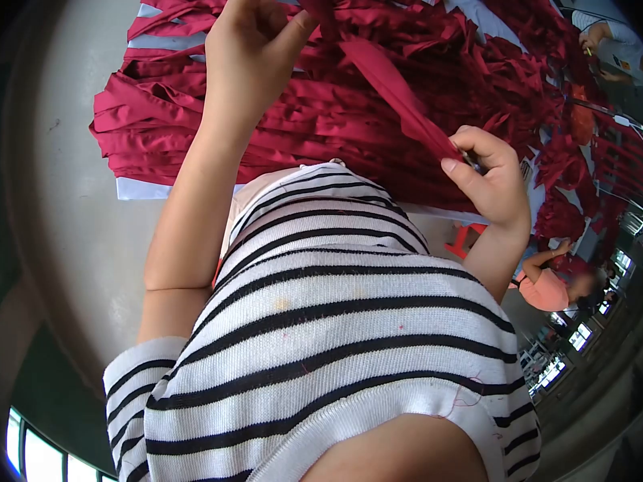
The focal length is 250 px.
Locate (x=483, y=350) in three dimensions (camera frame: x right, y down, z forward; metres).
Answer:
(0.109, 0.073, 0.128)

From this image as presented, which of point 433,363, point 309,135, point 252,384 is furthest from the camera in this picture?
point 309,135

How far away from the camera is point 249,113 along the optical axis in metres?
0.143

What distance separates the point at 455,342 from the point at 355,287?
75 mm

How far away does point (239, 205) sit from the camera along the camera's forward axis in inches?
14.62

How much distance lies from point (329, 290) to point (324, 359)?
0.121ft

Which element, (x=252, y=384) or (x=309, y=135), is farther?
(x=309, y=135)

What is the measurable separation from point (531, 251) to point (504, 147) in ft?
4.949

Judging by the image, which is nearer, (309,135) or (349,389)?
(349,389)

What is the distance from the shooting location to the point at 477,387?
0.120 meters

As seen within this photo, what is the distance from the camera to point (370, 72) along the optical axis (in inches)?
6.00

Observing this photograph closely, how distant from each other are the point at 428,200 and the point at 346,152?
10.58 inches

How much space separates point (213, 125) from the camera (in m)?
0.147

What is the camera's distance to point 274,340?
114 mm

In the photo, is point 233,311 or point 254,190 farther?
point 254,190

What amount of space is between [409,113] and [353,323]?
0.155 meters

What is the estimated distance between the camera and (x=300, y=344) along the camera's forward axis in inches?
4.47

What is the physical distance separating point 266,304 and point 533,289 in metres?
1.535

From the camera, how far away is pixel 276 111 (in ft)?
1.044

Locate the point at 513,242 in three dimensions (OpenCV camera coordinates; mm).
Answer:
(200, 0, 201)

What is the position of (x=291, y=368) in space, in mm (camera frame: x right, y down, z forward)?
(-15, 62, 109)

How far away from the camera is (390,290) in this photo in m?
0.137

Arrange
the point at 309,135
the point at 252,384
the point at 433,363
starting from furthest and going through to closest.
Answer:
the point at 309,135
the point at 433,363
the point at 252,384
